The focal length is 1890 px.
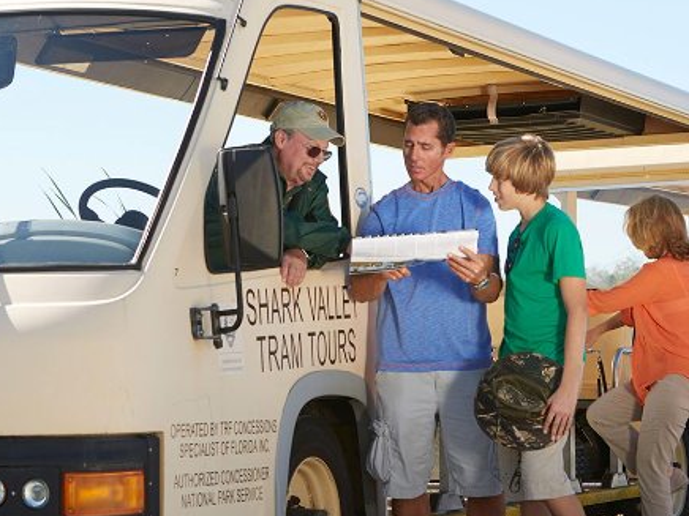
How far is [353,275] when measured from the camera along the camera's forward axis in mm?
7485

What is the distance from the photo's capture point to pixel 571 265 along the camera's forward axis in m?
7.25

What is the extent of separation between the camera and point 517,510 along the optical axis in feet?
30.3

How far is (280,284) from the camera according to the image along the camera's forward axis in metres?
7.08

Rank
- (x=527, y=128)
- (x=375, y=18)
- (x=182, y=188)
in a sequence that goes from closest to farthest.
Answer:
(x=182, y=188) < (x=375, y=18) < (x=527, y=128)

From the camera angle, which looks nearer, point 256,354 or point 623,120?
point 256,354

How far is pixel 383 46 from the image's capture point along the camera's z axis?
901 cm

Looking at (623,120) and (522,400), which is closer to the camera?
(522,400)

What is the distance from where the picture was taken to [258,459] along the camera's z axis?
6844mm

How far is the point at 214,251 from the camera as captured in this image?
6601 mm

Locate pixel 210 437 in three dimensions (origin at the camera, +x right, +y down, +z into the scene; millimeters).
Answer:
(-462, 623, 6544)

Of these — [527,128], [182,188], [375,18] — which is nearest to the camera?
[182,188]

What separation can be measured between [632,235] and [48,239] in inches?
138

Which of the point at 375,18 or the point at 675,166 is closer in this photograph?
the point at 375,18

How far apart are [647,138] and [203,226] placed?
556 cm

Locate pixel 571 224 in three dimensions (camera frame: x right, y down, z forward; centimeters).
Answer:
(88, -13, 734)

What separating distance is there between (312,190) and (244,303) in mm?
852

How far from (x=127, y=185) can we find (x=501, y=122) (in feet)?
14.6

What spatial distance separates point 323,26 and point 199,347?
5.47 ft

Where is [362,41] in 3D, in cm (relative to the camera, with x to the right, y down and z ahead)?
(8, -90, 791)

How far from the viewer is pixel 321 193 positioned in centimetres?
750

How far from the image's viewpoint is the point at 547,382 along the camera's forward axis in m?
7.11

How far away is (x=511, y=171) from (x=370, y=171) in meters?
0.70
